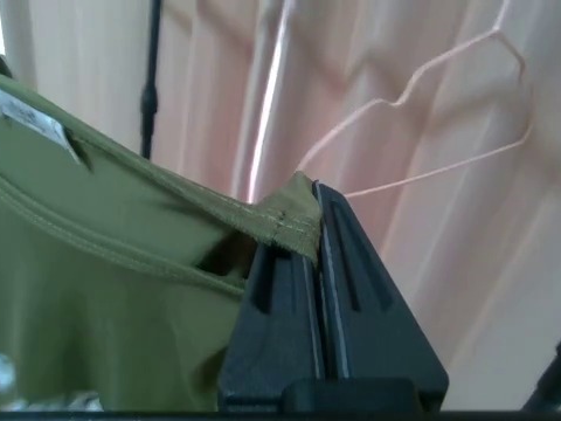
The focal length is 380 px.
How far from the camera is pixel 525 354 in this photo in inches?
23.08

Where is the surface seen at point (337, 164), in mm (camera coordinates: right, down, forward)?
(96, -79, 649)

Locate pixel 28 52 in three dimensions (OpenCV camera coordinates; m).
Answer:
(-0.689, -0.433, 1.024)

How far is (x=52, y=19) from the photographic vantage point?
36.54 inches

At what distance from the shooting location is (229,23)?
2.109ft

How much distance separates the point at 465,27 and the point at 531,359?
50.0 centimetres

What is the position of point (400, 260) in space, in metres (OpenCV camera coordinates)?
(0.208, 0.086, 0.661)

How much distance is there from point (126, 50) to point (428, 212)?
695 millimetres

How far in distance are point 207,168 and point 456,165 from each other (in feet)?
1.53

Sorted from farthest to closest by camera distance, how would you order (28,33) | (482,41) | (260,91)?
(28,33) → (260,91) → (482,41)

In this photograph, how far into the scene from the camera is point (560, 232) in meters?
0.50

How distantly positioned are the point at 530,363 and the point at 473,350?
0.08 meters

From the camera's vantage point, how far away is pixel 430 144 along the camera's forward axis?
560 millimetres

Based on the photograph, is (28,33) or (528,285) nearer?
(528,285)

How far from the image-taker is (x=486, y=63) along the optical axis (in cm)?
49.2

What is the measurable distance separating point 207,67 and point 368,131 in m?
0.31

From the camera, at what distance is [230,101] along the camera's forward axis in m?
0.71

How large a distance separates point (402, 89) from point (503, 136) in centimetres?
14.8

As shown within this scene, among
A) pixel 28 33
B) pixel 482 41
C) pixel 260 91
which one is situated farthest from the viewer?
pixel 28 33

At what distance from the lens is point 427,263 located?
2.066ft

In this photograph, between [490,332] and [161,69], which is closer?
[490,332]

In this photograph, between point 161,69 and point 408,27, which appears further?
point 161,69

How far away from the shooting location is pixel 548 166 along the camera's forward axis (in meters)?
0.48
